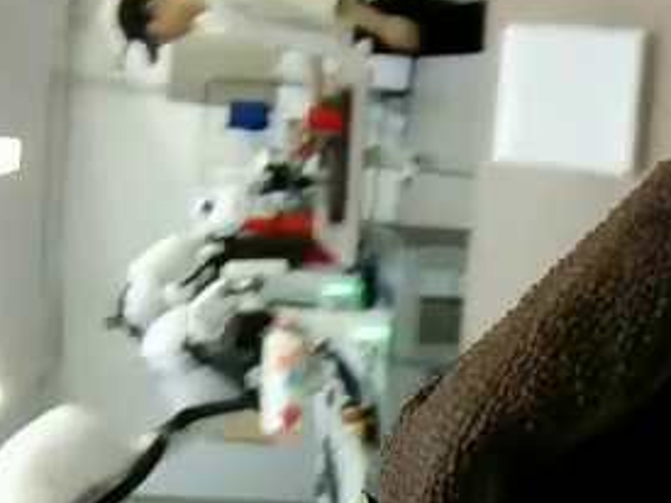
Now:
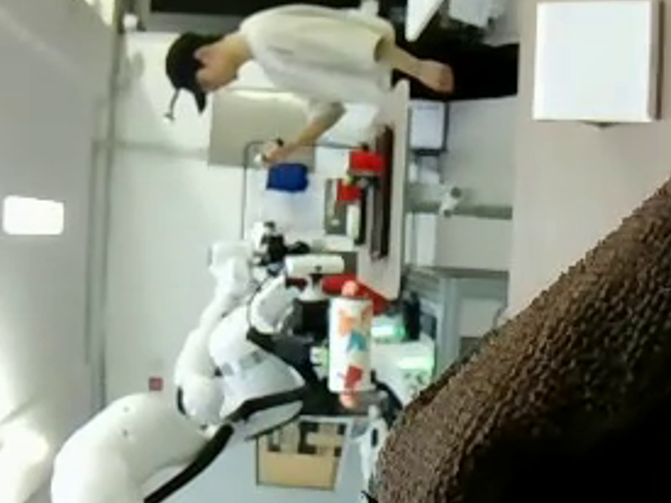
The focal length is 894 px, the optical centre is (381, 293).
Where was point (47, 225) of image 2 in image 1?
[1, 164]
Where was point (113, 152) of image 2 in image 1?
[71, 87]
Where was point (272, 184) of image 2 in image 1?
[232, 122]
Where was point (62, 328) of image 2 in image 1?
[15, 269]
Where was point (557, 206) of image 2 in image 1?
[520, 229]
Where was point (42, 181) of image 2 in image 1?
out of view
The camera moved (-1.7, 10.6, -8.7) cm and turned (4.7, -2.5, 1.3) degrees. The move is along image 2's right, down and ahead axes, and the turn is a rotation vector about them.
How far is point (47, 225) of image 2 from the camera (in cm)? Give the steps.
Same point in image 1: (1, 164)
Lens distortion: too large to triangulate
Estimated depth ≈ 473.3 cm
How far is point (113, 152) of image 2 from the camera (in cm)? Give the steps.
Same point in image 1: (71, 87)
Lens distortion: too large to triangulate
Estimated depth ≈ 586.9 cm
